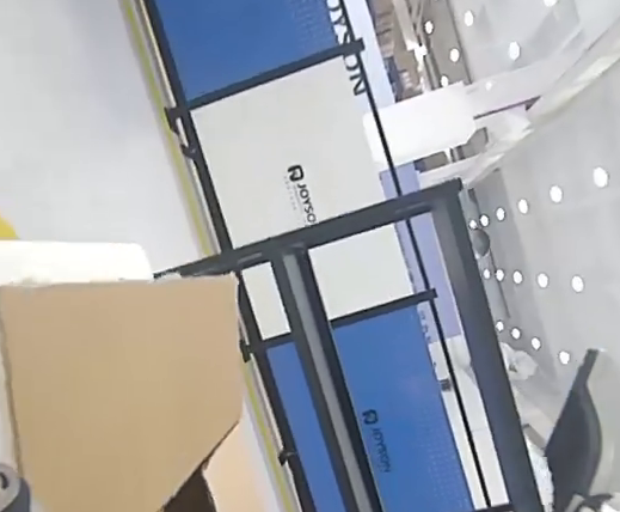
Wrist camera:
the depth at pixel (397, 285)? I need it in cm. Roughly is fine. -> 318 centimeters
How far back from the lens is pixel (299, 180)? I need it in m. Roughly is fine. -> 3.22 meters
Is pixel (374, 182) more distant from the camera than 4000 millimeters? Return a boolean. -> false
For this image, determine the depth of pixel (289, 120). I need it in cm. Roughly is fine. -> 322 centimeters
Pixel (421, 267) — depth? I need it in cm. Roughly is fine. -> 317 centimeters
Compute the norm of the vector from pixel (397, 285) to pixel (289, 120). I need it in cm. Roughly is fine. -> 107 centimeters
